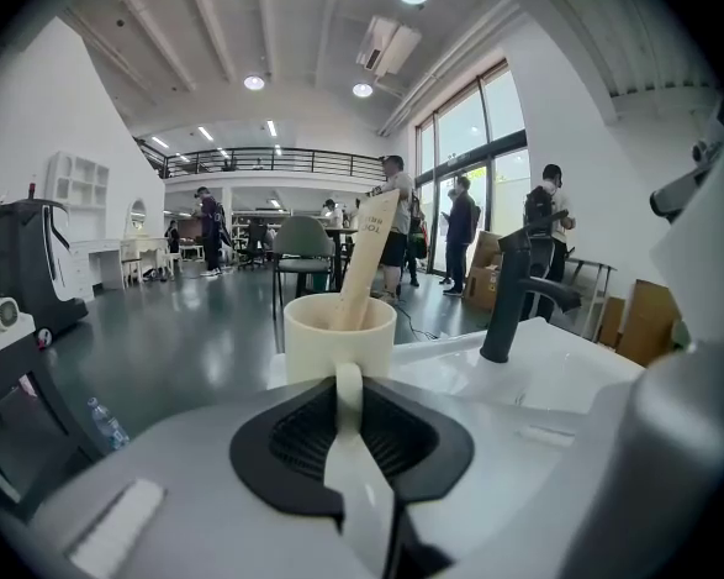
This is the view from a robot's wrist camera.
Which is nearest the camera out of pixel (342, 388) and pixel (364, 182)? Pixel (342, 388) sits closer.
What depth would a depth sensor at the camera report for pixel (305, 131)? Its depth is about 4.82 m.
Which one is farther, camera-wise: pixel (447, 131) or pixel (363, 180)? Pixel (363, 180), by depth.
